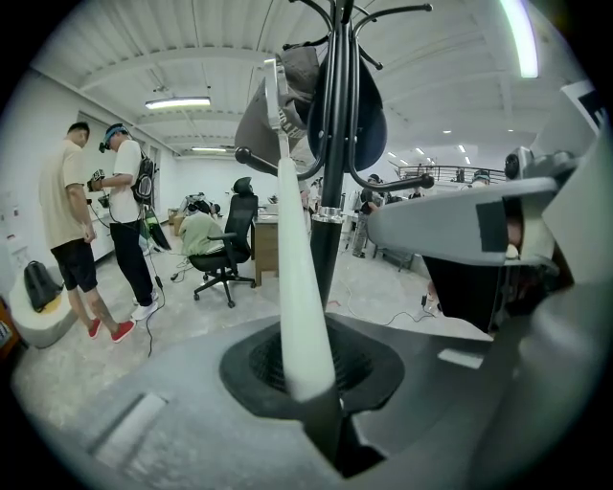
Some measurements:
> What's the camera's distance to the black coat stand located at 330,144 in meters?
about 0.19 m
> How far apart are the black coat stand located at 330,144 and pixel 273,275 in real space, point to point in meters?
about 1.87 m
> Is pixel 340,147 in front of pixel 192,283, as seen from the camera? (Y/N)
Y
> Work out how far pixel 395,270 is from the camera's viewpoint. Use meters.
about 2.41 m
> Which lies at the greater depth: pixel 392,172 or pixel 273,275?
pixel 392,172
> Checking: how far is pixel 266,277 from my camera right now in meters?
about 1.85 m
> Is the gap between the camera and pixel 185,269 smaller than 1 m? (Y/N)
N
> How far off is pixel 340,147 from pixel 392,172 in meters?
about 5.08 m
